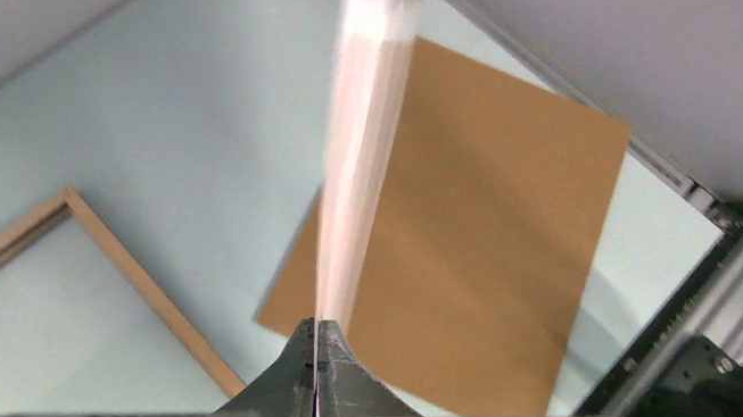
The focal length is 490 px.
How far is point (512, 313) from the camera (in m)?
0.52
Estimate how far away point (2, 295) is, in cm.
49.5
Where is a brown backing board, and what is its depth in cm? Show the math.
Location: (506, 155)
Edges: (378, 207), (587, 271)
Size in pixels = √((587 - 378)² + (271 - 207)²) = 219 px
Actual size ≈ 24.0 cm
Distance = focal length × actual size / size in pixels = 490 × 24.0 / 219 = 53.7 cm
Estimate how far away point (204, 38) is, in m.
0.60
